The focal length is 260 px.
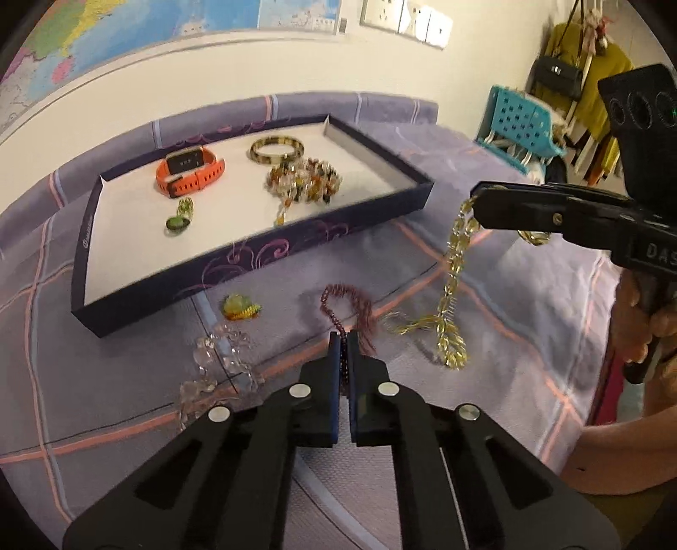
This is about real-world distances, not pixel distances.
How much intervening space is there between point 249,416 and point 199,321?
8.9 centimetres

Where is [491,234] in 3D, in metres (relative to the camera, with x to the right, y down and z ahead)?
(0.155, -0.040, 0.235)

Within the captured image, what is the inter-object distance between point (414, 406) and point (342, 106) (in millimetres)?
452

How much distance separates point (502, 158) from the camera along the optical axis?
69.5cm

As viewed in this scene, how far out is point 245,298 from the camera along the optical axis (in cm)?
14.7

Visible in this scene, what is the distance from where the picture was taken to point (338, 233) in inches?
7.61

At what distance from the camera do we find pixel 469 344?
0.153 meters

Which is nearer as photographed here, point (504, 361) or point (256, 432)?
point (256, 432)

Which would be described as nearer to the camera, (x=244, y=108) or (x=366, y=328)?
(x=366, y=328)

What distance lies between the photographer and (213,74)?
245 millimetres

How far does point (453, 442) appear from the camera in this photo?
2.38 inches

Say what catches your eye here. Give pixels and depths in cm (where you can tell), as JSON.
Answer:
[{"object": "purple plaid cloth", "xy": [127, 380]}, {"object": "gold chain", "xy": [452, 270]}, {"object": "bangle", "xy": [277, 148]}, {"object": "dark tray", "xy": [254, 258], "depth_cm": 15.8}, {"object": "maroon beaded bracelet", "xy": [355, 304]}, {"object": "orange watch", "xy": [188, 173]}]

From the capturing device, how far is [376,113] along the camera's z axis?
16.98 inches

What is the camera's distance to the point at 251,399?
0.116m

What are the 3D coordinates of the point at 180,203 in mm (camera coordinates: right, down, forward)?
(-135, -58, 183)

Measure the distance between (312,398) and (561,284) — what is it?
0.927 ft

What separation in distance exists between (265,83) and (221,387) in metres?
0.392

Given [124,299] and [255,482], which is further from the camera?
[124,299]
